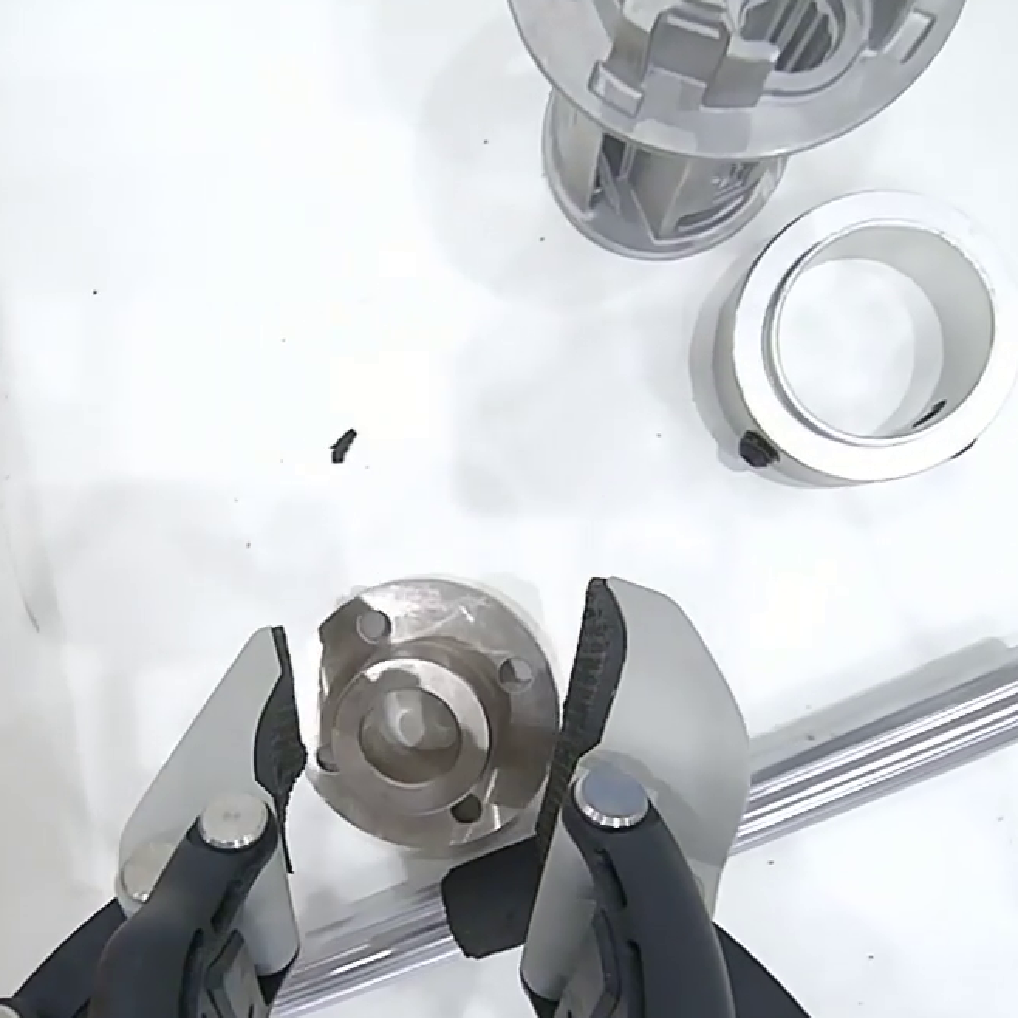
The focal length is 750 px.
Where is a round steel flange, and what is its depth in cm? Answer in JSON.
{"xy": [440, 707], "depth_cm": 15.1}
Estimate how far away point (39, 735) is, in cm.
17.1
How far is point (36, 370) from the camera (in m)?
0.162
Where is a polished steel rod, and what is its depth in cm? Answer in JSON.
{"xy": [990, 696], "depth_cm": 13.4}
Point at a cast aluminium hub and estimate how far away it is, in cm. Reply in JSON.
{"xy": [715, 16], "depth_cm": 8.0}
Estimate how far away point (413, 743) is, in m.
0.152
